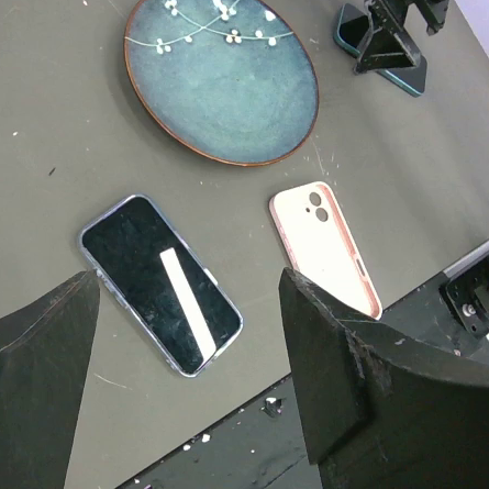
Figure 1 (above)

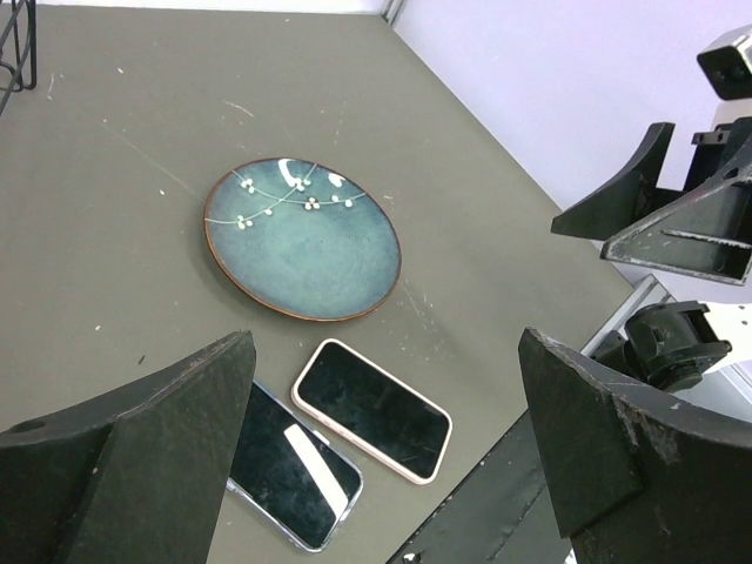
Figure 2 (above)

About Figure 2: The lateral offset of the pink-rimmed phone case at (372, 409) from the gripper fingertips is 1.0 centimeters left.
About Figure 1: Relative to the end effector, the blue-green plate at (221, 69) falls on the right.
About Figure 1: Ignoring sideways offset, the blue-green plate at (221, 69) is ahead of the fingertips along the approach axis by 32.5 centimeters.
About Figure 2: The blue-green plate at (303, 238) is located 36.2 centimeters from the end effector's fingertips.
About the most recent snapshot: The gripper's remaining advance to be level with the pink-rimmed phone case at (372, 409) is 10.0 centimeters.
